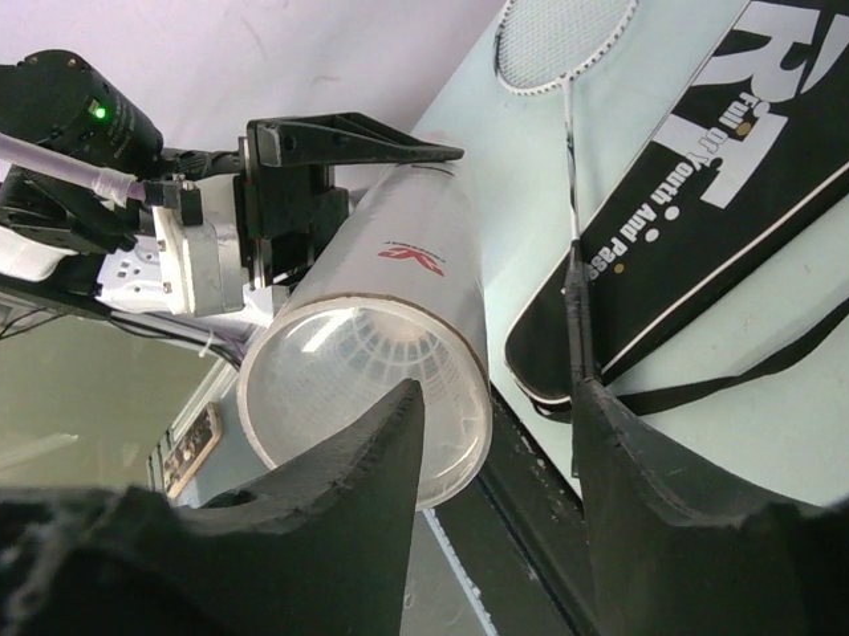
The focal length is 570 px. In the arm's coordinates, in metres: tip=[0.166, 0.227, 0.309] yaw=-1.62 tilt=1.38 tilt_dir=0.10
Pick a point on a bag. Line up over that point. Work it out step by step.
Bag: at (828, 80)
Where the gripper would land: (496, 387)
Offset right in the image ~ 0.092 m
Offset up in the image ~ 0.294 m
Image right, in the arm's axes = (cos(yaw), sin(yaw)) = (cos(-1.62), sin(-1.62)) = (-0.049, -0.999)
Image up, in the arm's axes = (-sin(yaw), cos(yaw)) = (0.999, -0.049)
Move = offset right * image right + offset up * image up = 0.092 * (-0.049, -0.999) + 0.294 * (0.999, -0.049) = (0.289, -0.106) m
Goal = tip + move = (0.166, 0.227) + (0.289, -0.106) = (0.455, 0.121) m
Distance to move = sqrt(0.289**2 + (-0.106)**2) = 0.308 m
Lined up before the move (within 0.02 m)? 0.308 >= 0.02, so no
